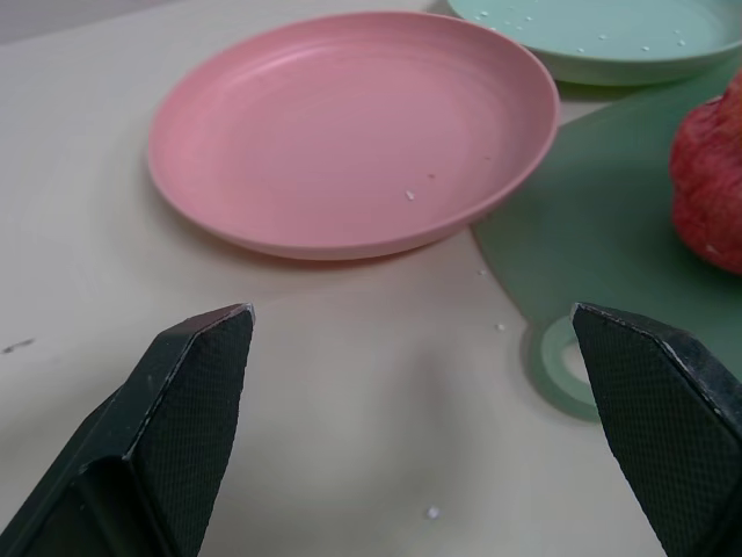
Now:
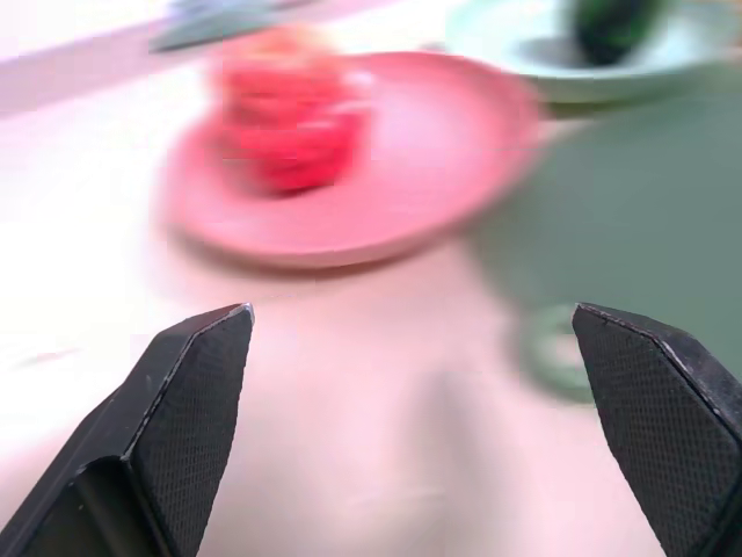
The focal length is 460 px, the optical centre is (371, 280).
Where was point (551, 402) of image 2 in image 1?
[559, 420]
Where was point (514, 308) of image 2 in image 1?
[523, 315]
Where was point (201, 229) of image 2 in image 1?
[192, 210]
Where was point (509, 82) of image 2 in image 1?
[527, 63]
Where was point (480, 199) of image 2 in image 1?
[495, 196]
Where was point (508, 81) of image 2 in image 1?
[526, 61]
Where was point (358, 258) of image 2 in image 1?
[363, 252]
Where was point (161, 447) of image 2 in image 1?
on the gripper
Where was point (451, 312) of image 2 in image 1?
[458, 316]
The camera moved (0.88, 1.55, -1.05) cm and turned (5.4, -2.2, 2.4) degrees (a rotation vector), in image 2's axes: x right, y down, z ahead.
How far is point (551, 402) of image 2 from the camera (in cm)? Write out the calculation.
In image 1: (559, 420)
Lens distortion: small
Without the rotation = (559, 420) rotated by (-5.4, 2.2, -2.4) degrees = (594, 463)
Shift in y = 463 - 402 = 61 px
Pixels from centre = 463 - 280 = 183 px
Depth = (focal length * move down - pixels from centre * move ahead) / shift = (460 * 1.55 - 183 * (-1.05)) / 61 = (713 - (-192.15)) / 61 = 905.15 / 61 = 14.8 cm
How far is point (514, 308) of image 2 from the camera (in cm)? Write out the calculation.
In image 1: (523, 315)
Lens distortion: small
Without the rotation = (523, 315) rotated by (-5.4, 2.2, -2.4) degrees = (547, 353)
Shift in y = 353 - 308 = 45 px
Pixels from centre = 353 - 280 = 73 px
Depth = (focal length * move down - pixels from centre * move ahead) / shift = (460 * 1.55 - 73 * (-1.05)) / 45 = (713 - (-76.65)) / 45 = 789.65 / 45 = 17.5 cm
